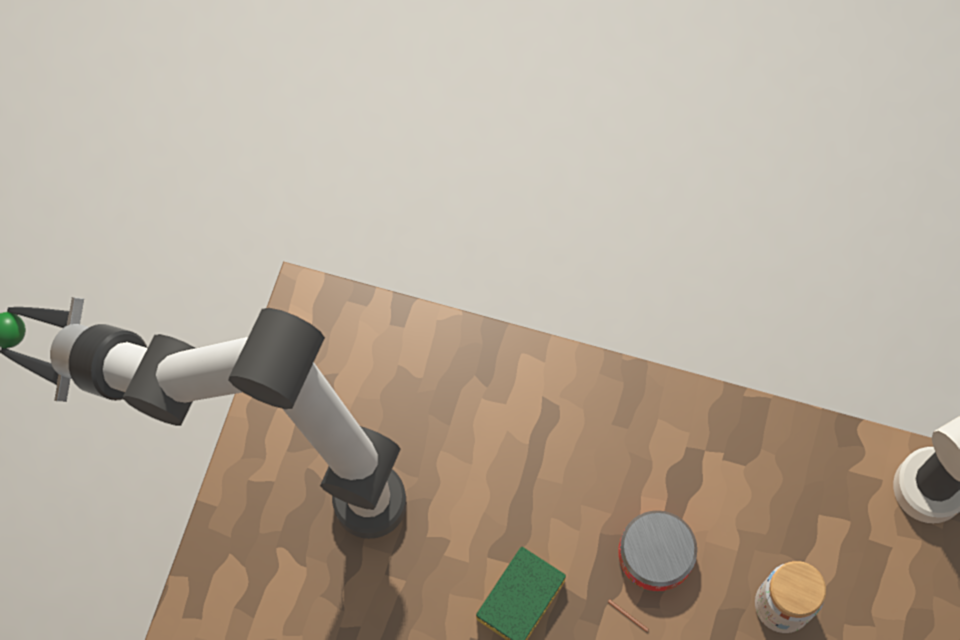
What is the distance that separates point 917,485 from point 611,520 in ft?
1.121

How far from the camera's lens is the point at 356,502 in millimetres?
1630

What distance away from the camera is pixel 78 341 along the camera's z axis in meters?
1.564

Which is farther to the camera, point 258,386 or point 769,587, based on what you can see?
point 769,587

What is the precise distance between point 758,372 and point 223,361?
1.504 metres

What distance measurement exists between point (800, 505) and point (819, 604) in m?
0.162

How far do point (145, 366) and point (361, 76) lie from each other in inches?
59.94

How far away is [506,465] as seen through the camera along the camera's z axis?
1.792 meters

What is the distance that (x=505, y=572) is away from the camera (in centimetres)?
172.2

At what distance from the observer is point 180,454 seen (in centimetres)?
267.6

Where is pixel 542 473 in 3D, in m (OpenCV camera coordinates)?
(0.071, 0.175, 1.789)

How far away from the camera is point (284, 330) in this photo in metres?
1.357

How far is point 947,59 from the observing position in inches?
115.97

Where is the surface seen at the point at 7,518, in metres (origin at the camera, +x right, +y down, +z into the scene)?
(-0.795, 0.334, 2.638)

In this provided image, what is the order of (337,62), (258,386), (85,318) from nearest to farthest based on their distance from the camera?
1. (258,386)
2. (85,318)
3. (337,62)

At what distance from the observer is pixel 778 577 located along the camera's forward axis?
1.648m

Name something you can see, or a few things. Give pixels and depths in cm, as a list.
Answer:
- jar (790, 597): 164.0 cm
- can (657, 550): 172.1 cm

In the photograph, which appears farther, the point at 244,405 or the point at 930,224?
the point at 930,224
